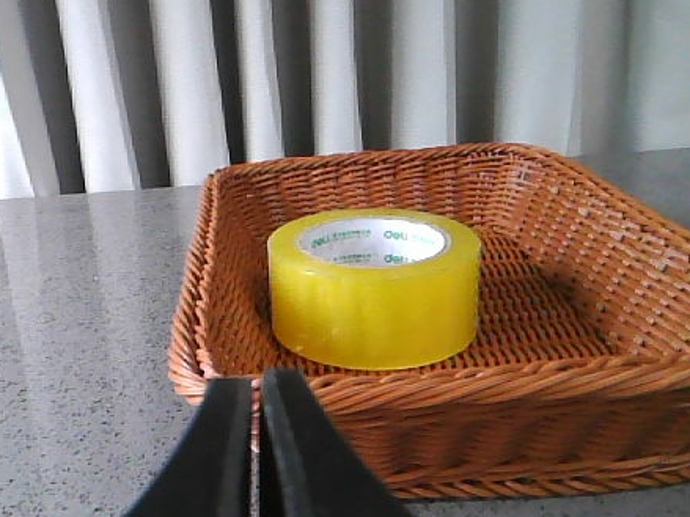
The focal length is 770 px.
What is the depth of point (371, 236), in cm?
43.3
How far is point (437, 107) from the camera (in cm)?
75.6
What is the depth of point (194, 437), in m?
0.091
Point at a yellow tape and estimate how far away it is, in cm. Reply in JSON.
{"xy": [371, 285], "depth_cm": 35.2}
